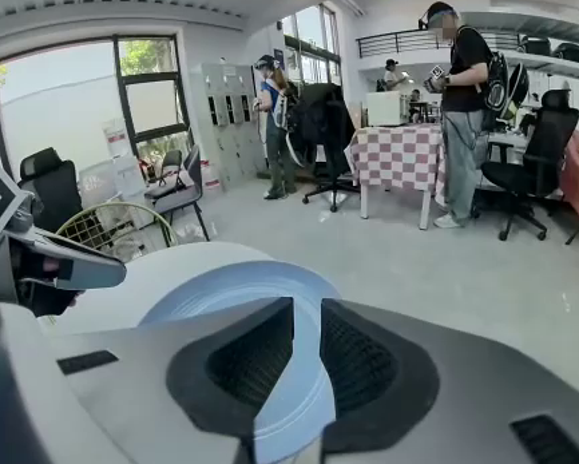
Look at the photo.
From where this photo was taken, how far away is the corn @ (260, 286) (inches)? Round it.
no corn in view
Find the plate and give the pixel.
(211, 293)
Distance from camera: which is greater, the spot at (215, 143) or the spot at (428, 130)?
the spot at (215, 143)
